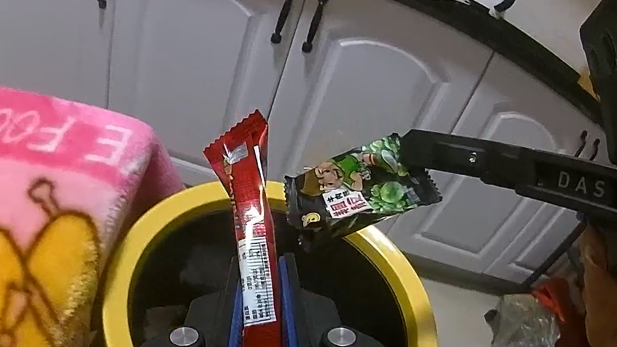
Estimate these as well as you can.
Input: I need the width of the green packet.
Output: That'd be about 4.0 centimetres.
Input: Compute the norm of the vector from the green packet near (365,185) to the pink blanket near (42,182).
Output: Somewhere around 21.2 centimetres.
Input: camera to the green packet distance pls
Output: The camera is 17.7 centimetres from the green packet.
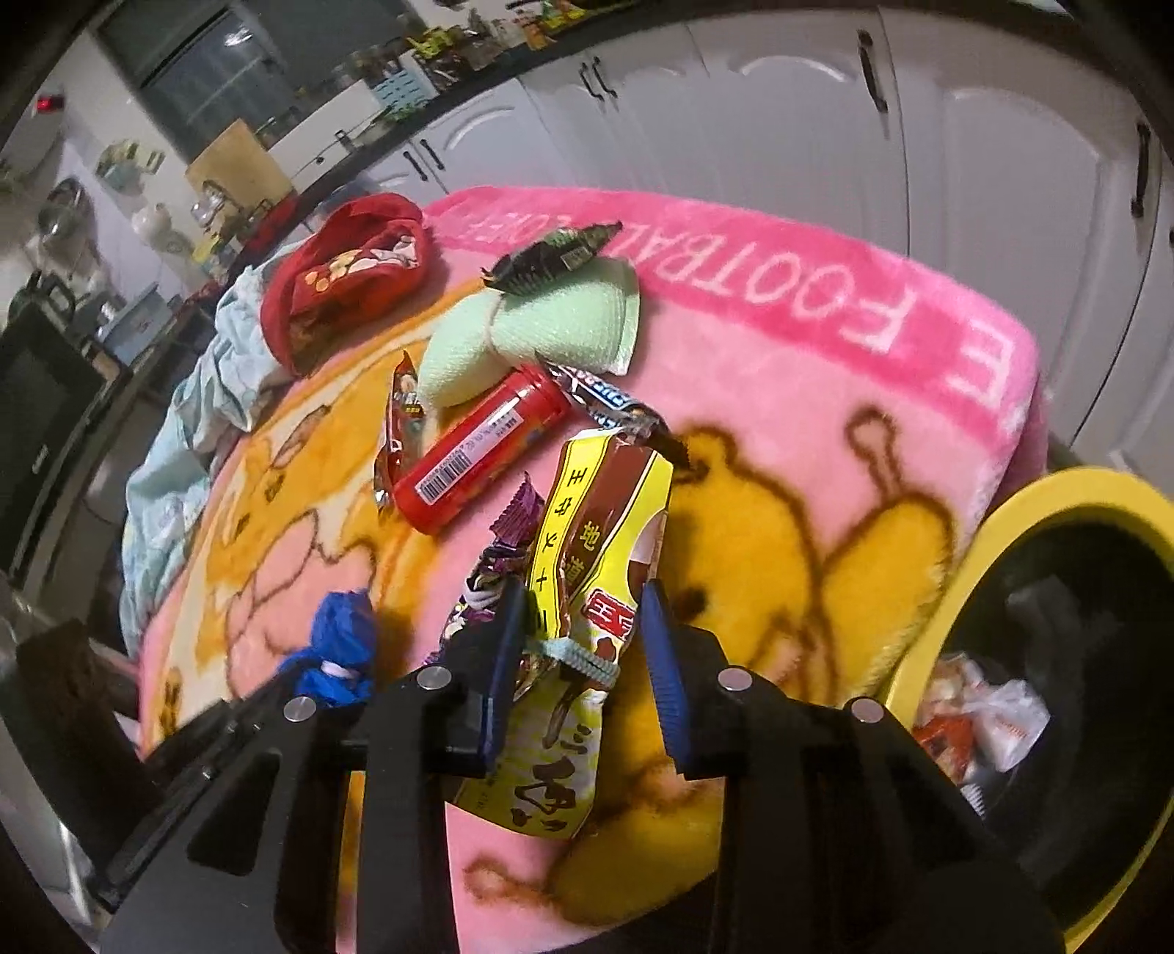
Input: Compute the norm of the vector from the red garment near (368,253) to the red tube near (527,402).
Output: Somewhere around 27.1 centimetres.
Input: camera to the red tube distance pls
Output: The camera is 19.3 centimetres from the red tube.
